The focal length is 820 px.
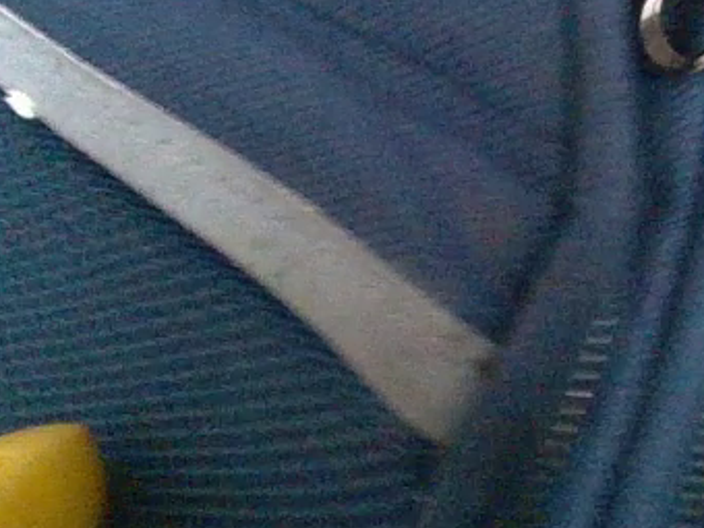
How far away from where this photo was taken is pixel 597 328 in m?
0.087

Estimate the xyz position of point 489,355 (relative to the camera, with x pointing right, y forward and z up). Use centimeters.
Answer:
(1.5, 9.0, -1.0)

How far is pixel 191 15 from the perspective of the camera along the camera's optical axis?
0.348 ft

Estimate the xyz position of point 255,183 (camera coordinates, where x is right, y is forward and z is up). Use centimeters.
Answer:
(-1.2, 10.1, 1.0)

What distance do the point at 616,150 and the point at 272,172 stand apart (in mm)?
41

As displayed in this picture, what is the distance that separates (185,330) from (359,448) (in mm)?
27

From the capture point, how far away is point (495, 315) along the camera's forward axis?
3.55 inches

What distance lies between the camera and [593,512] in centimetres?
8.6

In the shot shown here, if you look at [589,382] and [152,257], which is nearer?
[589,382]

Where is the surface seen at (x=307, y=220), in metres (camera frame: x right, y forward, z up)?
(-0.005, 0.098, 0.005)

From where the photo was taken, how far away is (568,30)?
0.091 meters

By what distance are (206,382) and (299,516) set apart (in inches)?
0.78

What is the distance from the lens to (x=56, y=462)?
8.9 cm

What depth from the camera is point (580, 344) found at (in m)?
0.087

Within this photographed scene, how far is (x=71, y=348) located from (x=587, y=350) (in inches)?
2.57

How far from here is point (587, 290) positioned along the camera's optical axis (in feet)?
0.286

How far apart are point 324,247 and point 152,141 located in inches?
1.09

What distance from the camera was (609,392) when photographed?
0.086 meters
